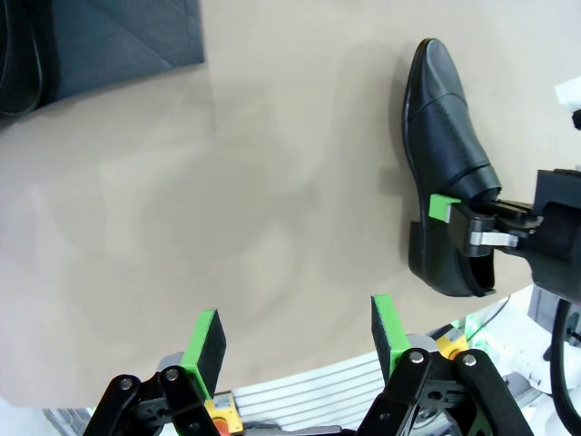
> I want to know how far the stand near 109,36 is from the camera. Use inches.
7.9 inches.
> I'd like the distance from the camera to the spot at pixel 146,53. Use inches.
8.6 inches.
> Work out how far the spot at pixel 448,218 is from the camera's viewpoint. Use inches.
11.0 inches.
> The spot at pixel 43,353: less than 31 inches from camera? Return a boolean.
True
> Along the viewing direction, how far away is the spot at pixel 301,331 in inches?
15.5 inches.
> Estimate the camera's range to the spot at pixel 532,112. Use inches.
15.4 inches.
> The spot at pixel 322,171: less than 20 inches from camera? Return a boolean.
True
